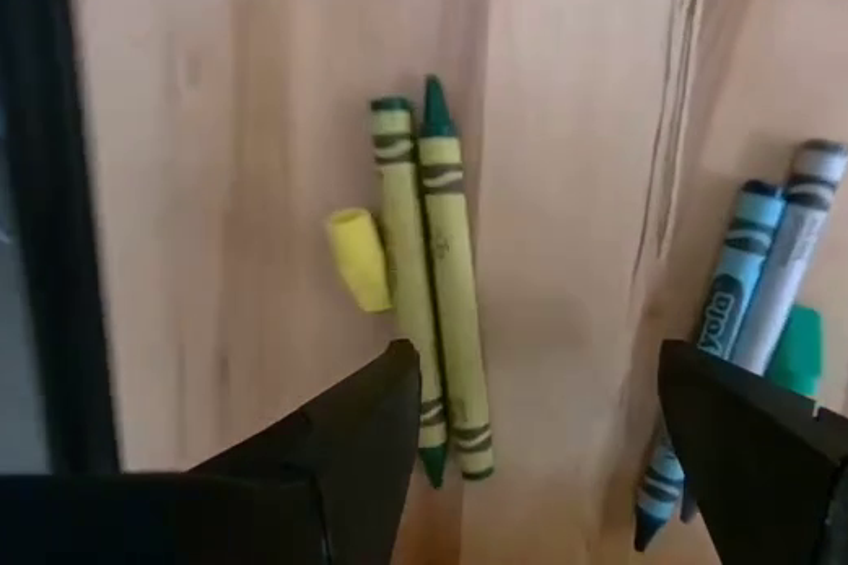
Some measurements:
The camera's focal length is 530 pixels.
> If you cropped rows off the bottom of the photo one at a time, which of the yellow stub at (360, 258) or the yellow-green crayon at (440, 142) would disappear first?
the yellow stub
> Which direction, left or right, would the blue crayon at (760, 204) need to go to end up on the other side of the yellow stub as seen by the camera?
left
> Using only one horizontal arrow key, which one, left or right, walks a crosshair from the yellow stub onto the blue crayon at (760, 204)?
right
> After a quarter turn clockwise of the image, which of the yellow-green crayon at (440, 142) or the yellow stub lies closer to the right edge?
the yellow-green crayon
